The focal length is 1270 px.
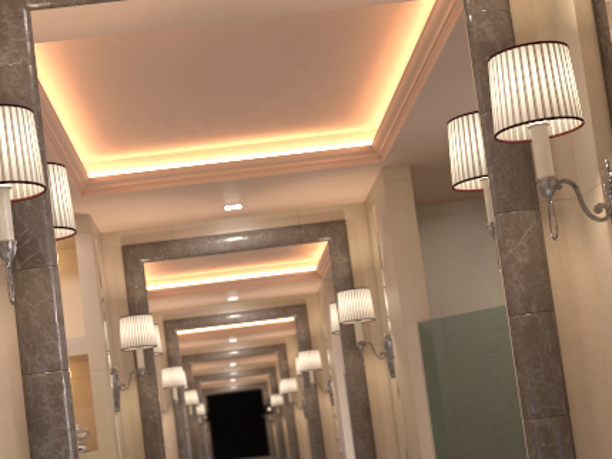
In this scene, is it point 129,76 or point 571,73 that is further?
point 129,76

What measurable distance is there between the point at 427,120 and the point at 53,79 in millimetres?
805

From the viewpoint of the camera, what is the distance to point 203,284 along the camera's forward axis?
2661 millimetres

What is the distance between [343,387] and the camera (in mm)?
2638

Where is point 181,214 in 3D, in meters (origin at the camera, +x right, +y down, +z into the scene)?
(-0.26, -0.03, 2.68)

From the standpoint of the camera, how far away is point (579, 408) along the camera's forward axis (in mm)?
2678

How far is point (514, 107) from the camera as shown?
2.45m

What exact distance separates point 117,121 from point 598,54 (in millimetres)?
995

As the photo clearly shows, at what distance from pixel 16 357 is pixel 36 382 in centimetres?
8

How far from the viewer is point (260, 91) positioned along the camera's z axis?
8.99 ft

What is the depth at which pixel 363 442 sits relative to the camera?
2.62 metres

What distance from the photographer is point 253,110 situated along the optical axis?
2.73 m

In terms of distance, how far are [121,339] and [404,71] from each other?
0.84m

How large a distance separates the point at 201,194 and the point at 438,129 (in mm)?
527

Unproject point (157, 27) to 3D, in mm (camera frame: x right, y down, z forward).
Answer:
(-320, -433, 2753)

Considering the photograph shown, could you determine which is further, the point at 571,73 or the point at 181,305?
the point at 181,305

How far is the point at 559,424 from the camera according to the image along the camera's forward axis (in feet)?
8.64

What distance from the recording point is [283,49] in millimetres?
2760

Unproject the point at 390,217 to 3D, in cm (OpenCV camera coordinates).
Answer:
(18, -2, 271)

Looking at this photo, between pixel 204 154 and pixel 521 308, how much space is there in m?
0.74
